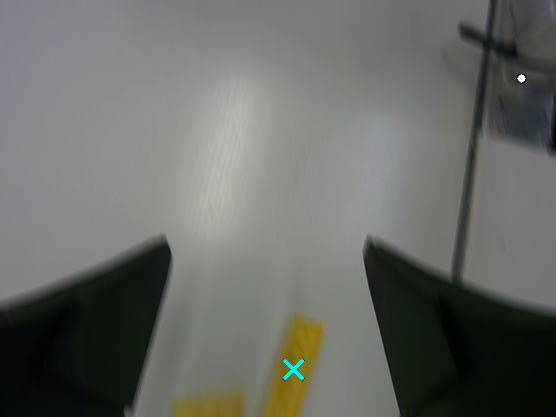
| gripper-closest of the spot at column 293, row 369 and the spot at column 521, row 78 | the spot at column 293, row 369 |
